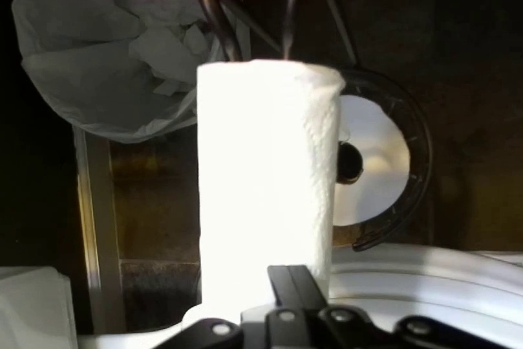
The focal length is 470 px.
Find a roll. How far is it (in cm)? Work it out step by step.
Location: (262, 175)
Edges: (198, 185), (334, 185)
Size in the image = 334 - 198 = 136 px
True size ≈ 5.1 cm
Distance = focal length * true size / size in the image = 470 * 5.1 / 136 = 17.6 cm
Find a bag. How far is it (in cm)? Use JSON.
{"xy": [91, 72], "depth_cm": 66.2}
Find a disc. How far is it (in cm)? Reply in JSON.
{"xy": [381, 155], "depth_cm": 47.1}
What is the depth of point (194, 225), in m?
0.849
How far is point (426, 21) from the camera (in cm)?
69.0
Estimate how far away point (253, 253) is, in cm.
17.7
